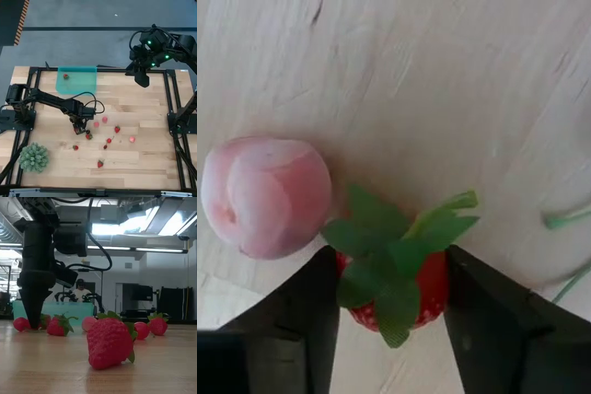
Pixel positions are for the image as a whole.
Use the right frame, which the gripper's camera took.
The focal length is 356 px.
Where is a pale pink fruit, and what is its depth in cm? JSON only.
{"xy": [266, 197], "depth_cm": 8.3}
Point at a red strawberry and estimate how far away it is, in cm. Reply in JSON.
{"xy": [394, 287], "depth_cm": 9.1}
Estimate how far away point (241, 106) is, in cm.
10.0
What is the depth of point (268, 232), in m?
0.086
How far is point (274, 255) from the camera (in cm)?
9.1
